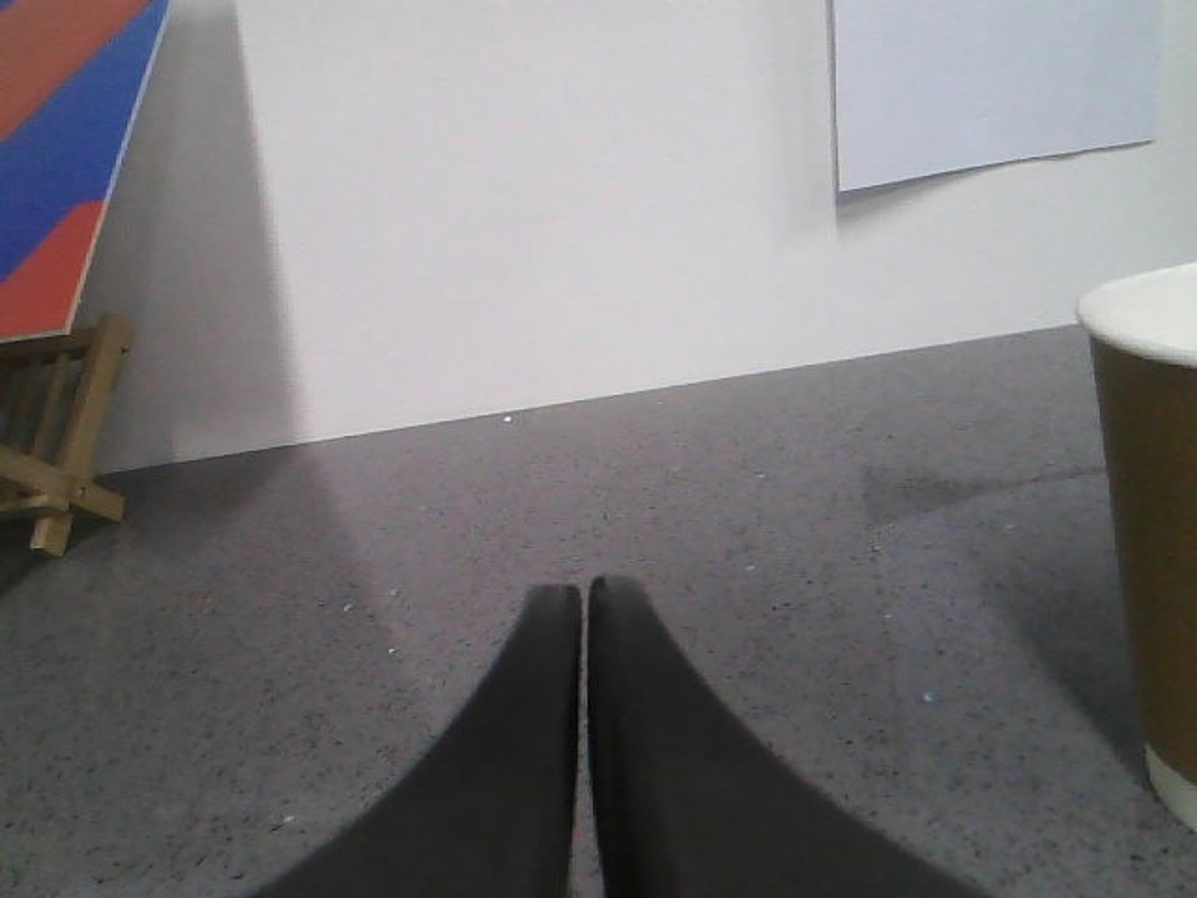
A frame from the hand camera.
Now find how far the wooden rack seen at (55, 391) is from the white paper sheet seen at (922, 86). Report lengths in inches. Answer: Just about 23.2 inches.
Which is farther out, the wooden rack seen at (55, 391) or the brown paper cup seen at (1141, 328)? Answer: The wooden rack, I'd say.
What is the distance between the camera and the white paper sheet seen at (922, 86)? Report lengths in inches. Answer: Its depth is about 22.7 inches.
